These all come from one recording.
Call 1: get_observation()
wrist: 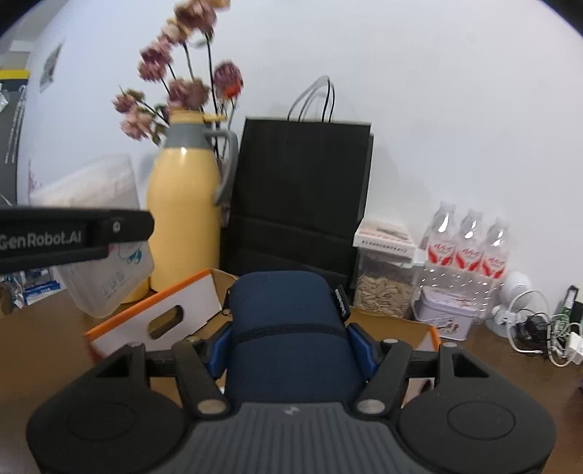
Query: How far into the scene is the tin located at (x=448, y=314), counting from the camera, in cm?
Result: ~39.9 cm
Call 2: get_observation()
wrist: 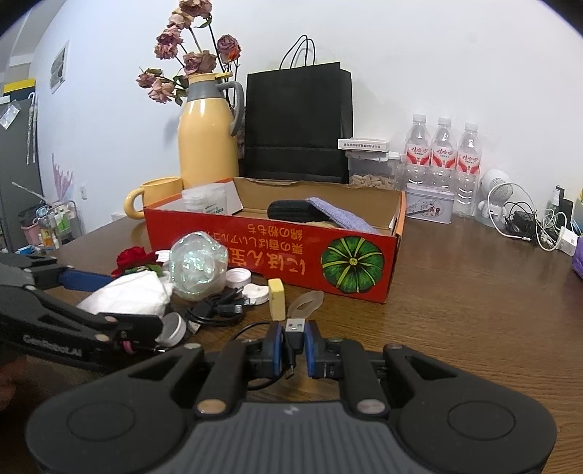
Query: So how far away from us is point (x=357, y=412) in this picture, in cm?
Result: ~5.3 cm
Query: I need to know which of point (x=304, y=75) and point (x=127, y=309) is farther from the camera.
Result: point (x=304, y=75)
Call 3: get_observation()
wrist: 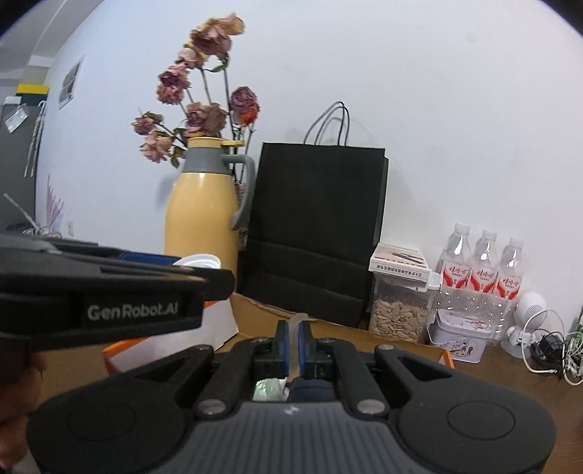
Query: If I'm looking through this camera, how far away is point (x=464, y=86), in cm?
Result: ~39.4 cm
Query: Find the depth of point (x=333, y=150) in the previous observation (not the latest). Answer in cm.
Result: ~54.0 cm
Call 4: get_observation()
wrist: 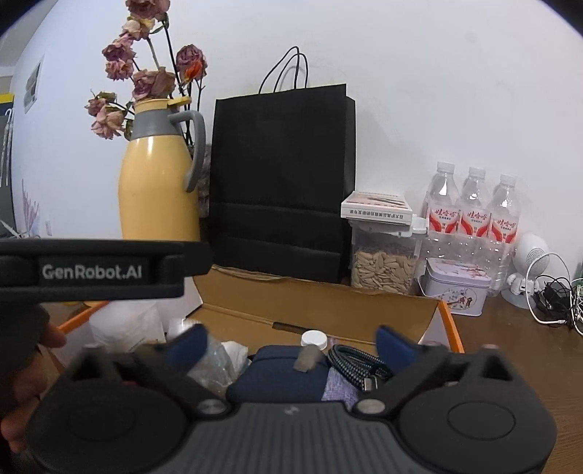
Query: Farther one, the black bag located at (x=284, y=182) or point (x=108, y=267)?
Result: the black bag located at (x=284, y=182)
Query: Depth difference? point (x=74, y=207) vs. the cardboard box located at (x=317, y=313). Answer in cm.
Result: ~56.1 cm
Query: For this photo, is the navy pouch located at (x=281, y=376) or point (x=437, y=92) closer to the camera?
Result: the navy pouch located at (x=281, y=376)
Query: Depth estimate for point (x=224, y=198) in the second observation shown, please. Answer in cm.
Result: ~38.1 cm
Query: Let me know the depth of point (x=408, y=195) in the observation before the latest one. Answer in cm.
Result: ~50.4 cm
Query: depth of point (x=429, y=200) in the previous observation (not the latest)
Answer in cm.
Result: ~48.8 cm
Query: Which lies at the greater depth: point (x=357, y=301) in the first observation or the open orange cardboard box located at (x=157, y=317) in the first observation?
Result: point (x=357, y=301) in the first observation
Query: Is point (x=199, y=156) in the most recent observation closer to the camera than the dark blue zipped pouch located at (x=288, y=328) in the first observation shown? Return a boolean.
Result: false
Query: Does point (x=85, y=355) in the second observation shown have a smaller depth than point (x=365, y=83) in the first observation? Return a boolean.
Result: true
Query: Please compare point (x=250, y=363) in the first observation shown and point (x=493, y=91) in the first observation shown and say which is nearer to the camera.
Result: point (x=250, y=363) in the first observation shown
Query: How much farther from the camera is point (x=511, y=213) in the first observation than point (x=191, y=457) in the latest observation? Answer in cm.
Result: 38.6 cm
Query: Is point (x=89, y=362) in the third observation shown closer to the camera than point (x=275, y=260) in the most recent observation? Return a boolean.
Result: true
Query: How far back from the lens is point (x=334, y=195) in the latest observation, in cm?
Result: ~39.1 cm
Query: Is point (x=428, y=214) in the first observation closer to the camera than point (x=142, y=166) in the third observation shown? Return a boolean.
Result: true
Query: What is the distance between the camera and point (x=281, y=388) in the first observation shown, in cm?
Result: ~8.4 cm
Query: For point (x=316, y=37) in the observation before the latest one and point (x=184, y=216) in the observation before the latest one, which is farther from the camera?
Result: point (x=316, y=37) in the observation before the latest one
